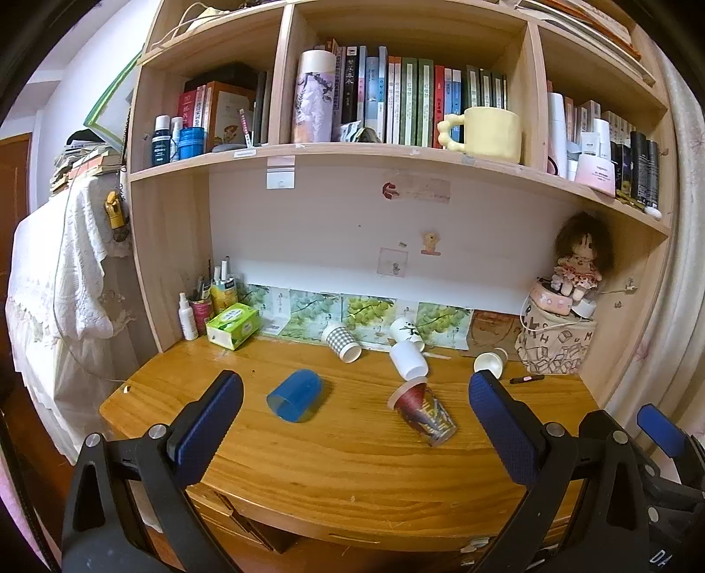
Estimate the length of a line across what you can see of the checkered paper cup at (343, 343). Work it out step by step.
Actual size ≈ 10.5 cm
Edges: (326, 326), (358, 358)
Size in pixels = √((358 − 326)² + (358 − 326)²) = 45 px
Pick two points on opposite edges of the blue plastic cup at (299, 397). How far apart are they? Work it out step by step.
Actual size ≈ 6.4 cm
Edges: (283, 381), (309, 407)
Size in pixels = √((309 − 283)² + (407 − 381)²) = 37 px
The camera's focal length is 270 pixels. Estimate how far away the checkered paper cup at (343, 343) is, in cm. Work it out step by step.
Depth = focal length × actual size ÷ size in pixels = 270 × 10.5 ÷ 45 = 63.0 cm
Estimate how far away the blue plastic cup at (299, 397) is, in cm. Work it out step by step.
Depth = focal length × actual size ÷ size in pixels = 270 × 6.4 ÷ 37 = 46.7 cm
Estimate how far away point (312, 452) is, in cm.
38.3
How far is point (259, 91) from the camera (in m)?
0.447
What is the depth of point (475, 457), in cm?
36.6
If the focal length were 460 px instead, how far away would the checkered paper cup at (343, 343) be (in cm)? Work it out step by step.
Depth = focal length × actual size ÷ size in pixels = 460 × 10.5 ÷ 45 = 107.3 cm
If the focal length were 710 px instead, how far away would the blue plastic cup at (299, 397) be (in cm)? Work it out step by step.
Depth = focal length × actual size ÷ size in pixels = 710 × 6.4 ÷ 37 = 122.8 cm
